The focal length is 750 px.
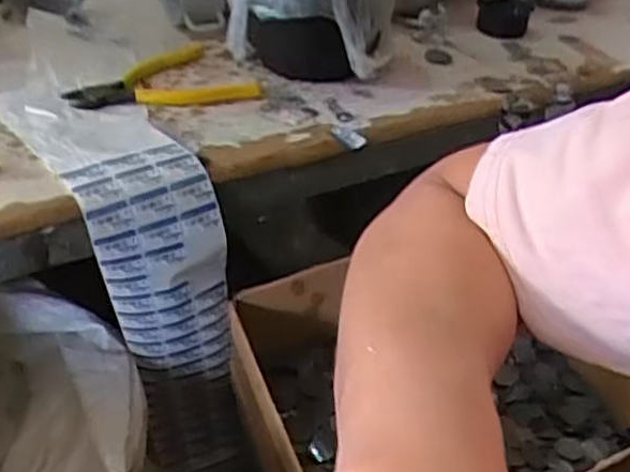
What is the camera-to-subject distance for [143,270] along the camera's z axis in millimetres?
627

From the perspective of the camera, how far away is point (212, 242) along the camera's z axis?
649 mm

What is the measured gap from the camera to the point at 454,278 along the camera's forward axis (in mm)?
303

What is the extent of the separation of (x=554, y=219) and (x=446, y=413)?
10.1 cm

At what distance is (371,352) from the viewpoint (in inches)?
10.11

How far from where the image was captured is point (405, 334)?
264mm

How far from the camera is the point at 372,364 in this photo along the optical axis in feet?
0.83

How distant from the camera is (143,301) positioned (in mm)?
659

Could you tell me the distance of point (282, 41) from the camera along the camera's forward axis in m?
0.78

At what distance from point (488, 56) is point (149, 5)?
0.43m

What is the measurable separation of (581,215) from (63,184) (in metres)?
0.43

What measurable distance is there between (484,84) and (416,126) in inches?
5.03

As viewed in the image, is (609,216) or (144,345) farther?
(144,345)

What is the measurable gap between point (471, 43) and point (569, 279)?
0.67m

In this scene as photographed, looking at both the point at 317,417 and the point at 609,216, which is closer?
the point at 609,216

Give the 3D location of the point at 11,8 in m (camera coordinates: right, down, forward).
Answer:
(-0.341, -0.255, 0.882)

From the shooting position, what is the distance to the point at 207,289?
689 mm

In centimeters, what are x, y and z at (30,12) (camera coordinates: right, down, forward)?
(-31.5, -24.7, 87.0)

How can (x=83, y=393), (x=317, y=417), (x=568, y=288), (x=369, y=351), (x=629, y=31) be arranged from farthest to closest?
(x=629, y=31) > (x=317, y=417) > (x=83, y=393) > (x=568, y=288) > (x=369, y=351)

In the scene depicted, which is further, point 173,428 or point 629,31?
point 629,31

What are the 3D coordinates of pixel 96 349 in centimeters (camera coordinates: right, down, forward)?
(-20.6, 10.8, 71.4)

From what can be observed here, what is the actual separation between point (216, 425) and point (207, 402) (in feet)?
0.16

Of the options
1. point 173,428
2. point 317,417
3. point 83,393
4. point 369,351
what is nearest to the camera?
point 369,351
